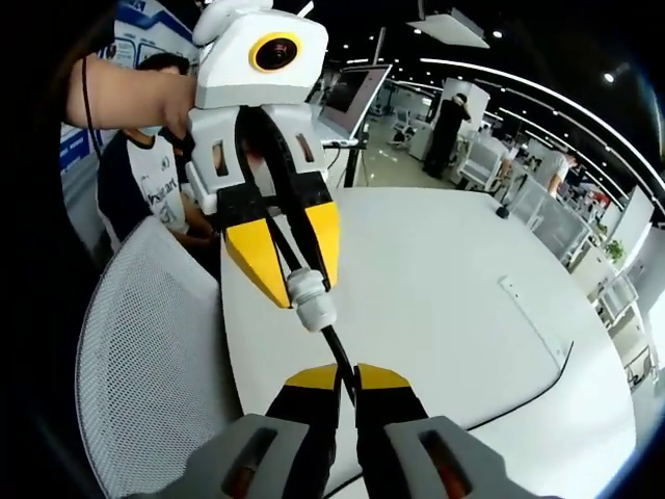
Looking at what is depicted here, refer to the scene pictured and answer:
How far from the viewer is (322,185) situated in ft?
0.422

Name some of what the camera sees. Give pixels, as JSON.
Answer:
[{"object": "black cable", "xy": [335, 347]}]

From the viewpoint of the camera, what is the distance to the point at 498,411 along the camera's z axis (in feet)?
0.709

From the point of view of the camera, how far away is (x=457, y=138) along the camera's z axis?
2.861 m

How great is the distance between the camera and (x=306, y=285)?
0.364 feet

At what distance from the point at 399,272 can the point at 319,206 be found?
31.9cm

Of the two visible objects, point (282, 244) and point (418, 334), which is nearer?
point (282, 244)

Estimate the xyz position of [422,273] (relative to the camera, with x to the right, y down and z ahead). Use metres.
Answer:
(0.164, 0.031, 0.419)

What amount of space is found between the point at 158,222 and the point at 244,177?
23.3 cm

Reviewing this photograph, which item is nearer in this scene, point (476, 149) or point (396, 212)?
point (396, 212)

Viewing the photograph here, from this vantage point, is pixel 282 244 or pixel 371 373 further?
pixel 282 244

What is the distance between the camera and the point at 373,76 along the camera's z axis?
1.397ft

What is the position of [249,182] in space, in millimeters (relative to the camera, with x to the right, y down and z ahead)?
(-47, -40, 104)

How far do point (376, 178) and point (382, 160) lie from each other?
87.5 cm

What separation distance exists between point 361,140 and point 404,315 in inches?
21.76

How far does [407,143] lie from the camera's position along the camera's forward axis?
4005mm

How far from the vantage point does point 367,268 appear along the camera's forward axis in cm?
40.6

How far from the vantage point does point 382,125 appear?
482.2 centimetres
